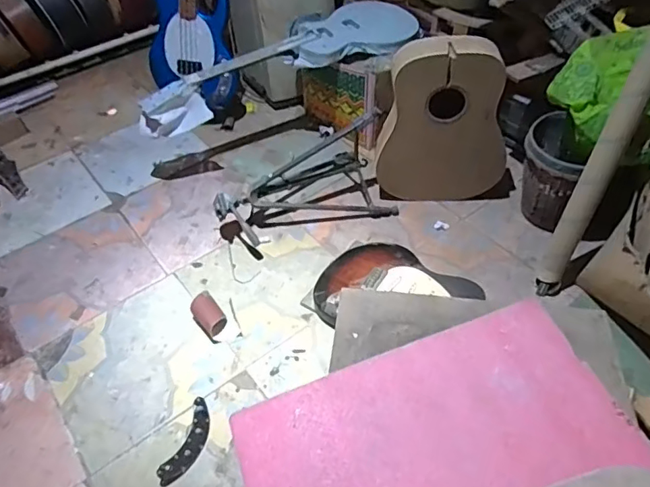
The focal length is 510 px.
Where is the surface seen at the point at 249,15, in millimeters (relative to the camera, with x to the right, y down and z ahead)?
(-261, -789, 1741)

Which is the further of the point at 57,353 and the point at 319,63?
the point at 319,63

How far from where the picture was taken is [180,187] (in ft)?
5.596

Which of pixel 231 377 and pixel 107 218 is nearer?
pixel 231 377

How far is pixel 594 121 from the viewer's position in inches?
47.05

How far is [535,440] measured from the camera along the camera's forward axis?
70.0 centimetres

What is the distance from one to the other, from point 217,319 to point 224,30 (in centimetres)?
103.4

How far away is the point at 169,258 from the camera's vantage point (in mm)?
1492

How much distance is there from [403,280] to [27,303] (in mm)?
1037

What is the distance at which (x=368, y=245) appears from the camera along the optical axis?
1.448 meters

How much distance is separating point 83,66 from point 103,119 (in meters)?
0.365

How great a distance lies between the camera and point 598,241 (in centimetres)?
141.6

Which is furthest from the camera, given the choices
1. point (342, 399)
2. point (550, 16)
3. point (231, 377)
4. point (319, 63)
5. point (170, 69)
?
point (170, 69)

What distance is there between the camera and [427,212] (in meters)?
1.561

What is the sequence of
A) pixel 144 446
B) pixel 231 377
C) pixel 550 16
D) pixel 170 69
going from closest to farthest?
pixel 144 446 < pixel 231 377 < pixel 550 16 < pixel 170 69

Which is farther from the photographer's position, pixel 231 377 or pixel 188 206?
pixel 188 206

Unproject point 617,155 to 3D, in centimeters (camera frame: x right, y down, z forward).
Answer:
(66.9, -20.1, 114.4)

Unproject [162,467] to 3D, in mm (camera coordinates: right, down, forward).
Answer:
(-347, 476, 1087)

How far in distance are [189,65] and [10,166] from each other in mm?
718

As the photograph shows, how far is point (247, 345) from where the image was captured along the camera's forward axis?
1294 mm

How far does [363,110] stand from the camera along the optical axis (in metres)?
1.674

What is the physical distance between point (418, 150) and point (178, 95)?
74.2 cm

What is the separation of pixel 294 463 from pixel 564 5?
139.9cm
